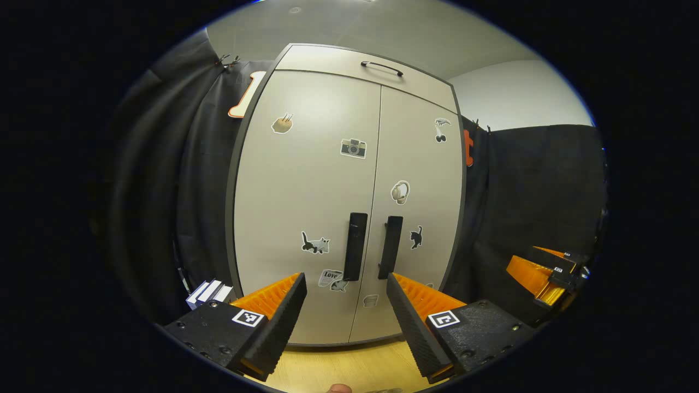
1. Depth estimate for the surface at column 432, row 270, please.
About 33 centimetres.
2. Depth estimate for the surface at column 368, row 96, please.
About 29 centimetres.
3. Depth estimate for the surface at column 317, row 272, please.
About 28 centimetres.
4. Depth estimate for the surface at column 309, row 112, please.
About 27 centimetres.
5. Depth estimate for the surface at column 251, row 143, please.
About 25 centimetres.
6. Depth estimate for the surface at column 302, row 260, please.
About 27 centimetres.
